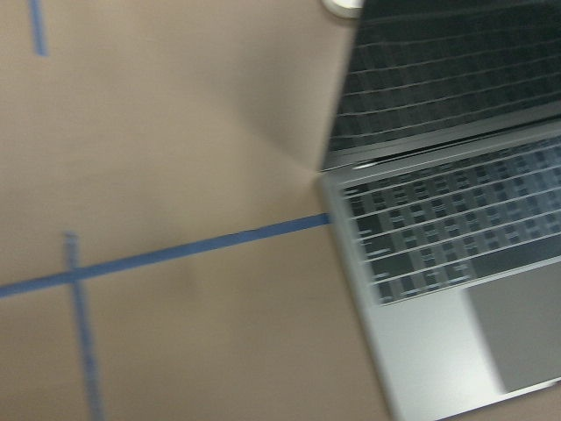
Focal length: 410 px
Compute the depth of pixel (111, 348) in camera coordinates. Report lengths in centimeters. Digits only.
31.8

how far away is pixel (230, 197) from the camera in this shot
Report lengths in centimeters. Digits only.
35.0

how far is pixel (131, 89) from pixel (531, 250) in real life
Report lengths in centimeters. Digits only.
37.9

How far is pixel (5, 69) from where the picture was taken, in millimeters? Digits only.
364

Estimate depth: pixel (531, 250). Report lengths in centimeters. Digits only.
34.9

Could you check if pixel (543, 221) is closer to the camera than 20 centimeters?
no

